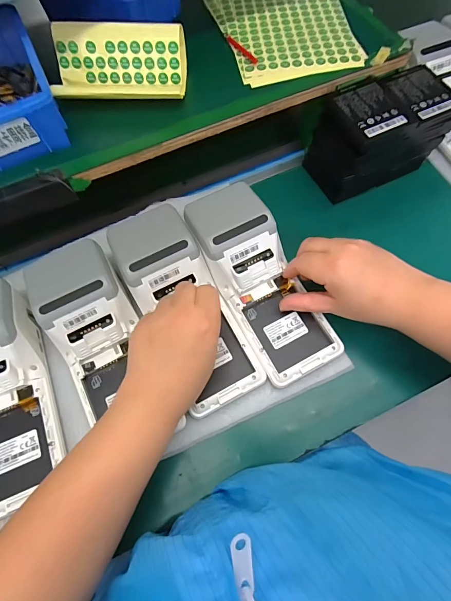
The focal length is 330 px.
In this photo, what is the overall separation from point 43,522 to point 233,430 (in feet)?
0.545

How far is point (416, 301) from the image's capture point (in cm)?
27.4

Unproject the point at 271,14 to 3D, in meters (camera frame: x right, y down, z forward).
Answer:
(0.052, -0.322, 0.376)

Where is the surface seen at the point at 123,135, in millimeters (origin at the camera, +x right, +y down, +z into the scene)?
(-99, -159, 321)

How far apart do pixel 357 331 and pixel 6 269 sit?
396 mm

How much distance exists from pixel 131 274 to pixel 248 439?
0.632 feet

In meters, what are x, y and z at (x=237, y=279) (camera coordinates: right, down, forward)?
(0.011, -0.021, 0.330)

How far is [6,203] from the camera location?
0.296 meters

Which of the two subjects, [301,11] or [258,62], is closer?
[258,62]

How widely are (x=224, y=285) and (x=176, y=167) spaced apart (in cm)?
20.9

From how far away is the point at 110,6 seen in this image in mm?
328

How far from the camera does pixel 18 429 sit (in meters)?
0.310

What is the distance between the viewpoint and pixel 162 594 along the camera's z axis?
0.578 ft

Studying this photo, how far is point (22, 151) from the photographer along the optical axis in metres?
0.297

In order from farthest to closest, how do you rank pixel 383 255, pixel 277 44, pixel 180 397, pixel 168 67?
pixel 277 44
pixel 168 67
pixel 383 255
pixel 180 397

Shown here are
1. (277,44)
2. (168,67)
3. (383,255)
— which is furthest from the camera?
(277,44)

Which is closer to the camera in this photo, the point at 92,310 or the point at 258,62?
the point at 92,310

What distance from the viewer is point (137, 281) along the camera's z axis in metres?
0.313

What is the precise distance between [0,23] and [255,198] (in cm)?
31.1

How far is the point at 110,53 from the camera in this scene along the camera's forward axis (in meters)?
0.319

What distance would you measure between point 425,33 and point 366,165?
0.239 m

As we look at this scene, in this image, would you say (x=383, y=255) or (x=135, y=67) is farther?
(x=135, y=67)

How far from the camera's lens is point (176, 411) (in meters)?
0.255
